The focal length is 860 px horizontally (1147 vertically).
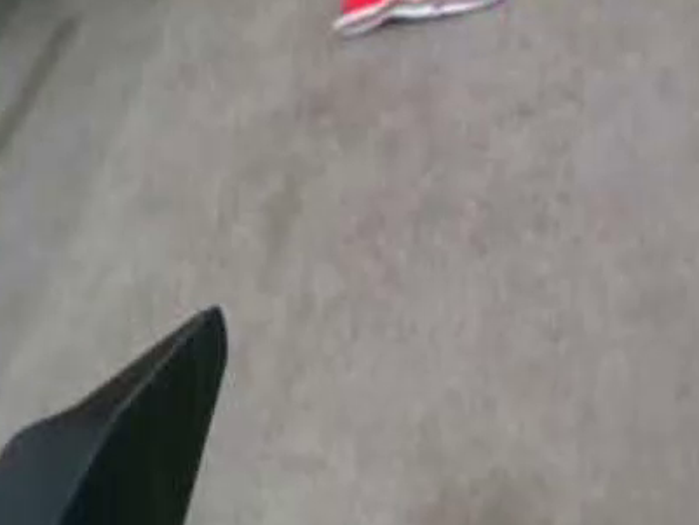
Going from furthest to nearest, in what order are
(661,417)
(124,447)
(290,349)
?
(290,349), (661,417), (124,447)

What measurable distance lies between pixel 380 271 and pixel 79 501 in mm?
513

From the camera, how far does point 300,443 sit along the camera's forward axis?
1.836ft

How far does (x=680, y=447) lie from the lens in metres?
0.433

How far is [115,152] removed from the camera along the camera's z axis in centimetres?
86.2

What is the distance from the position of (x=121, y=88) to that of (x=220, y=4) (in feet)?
0.393

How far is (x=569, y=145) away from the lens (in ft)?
1.928

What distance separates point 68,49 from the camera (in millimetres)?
1040

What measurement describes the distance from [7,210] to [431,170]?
0.460 m

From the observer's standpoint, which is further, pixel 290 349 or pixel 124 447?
pixel 290 349

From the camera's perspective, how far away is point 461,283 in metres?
0.566

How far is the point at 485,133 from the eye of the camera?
635 millimetres

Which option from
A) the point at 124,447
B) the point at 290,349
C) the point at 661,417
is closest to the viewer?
the point at 124,447

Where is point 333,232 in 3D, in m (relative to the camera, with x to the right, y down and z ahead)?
(-0.009, -0.018, 0.654)

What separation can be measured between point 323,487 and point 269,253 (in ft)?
0.599

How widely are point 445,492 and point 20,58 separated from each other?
792 millimetres

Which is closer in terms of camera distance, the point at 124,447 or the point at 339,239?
the point at 124,447

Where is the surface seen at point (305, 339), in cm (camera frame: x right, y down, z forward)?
(-2.7, 3.8, 60.6)

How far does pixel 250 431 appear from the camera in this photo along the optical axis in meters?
0.586

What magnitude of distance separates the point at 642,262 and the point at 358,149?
264 mm

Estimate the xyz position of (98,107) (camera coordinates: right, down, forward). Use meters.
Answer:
(-0.251, -0.122, 0.927)

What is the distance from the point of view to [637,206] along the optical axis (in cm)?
53.1
